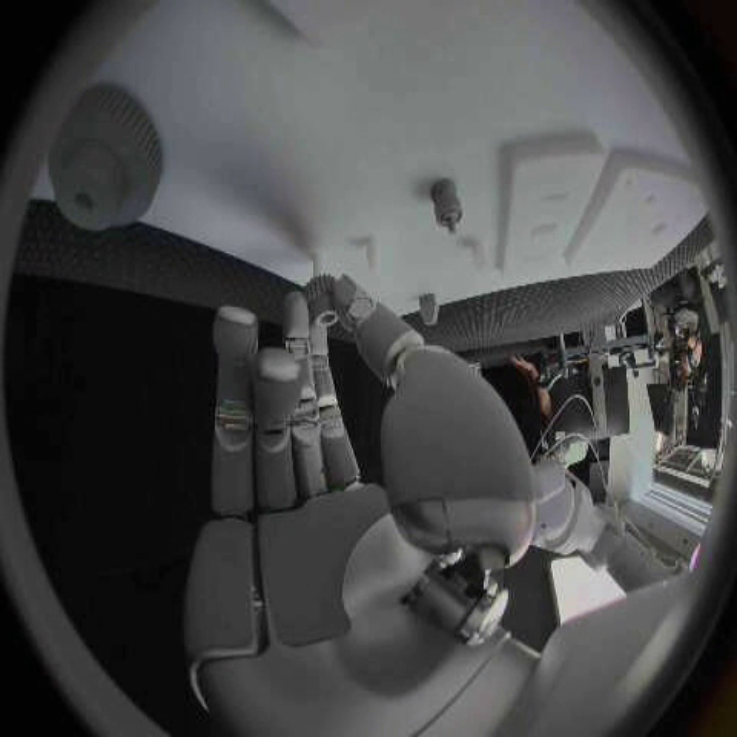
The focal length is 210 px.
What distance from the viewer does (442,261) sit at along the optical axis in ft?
0.504

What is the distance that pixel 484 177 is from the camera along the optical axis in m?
0.075

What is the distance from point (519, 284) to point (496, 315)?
119 mm

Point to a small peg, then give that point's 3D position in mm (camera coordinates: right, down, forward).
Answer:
(446, 201), at (40, -63, 82)

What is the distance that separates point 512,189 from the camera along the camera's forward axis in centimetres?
7.1

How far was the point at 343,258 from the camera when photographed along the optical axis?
0.474 ft

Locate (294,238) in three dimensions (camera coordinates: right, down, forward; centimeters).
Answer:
(-4.3, -6.6, 11.8)

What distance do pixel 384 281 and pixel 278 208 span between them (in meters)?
0.112

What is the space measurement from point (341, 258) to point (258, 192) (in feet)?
0.240

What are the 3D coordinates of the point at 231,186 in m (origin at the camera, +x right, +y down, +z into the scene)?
(-0.062, -0.069, 0.072)

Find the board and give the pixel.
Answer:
(384, 108)

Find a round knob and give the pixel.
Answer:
(103, 154)

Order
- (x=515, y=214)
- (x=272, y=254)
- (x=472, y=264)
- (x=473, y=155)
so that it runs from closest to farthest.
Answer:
1. (x=473, y=155)
2. (x=515, y=214)
3. (x=272, y=254)
4. (x=472, y=264)

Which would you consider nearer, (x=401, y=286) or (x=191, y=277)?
(x=191, y=277)

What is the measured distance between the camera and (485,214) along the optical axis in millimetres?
99

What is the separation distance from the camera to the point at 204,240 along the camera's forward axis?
0.328ft

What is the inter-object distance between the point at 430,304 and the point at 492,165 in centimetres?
14.3

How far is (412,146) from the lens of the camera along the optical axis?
6.6 centimetres

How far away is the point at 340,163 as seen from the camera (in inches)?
2.90

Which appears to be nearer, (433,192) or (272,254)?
(433,192)
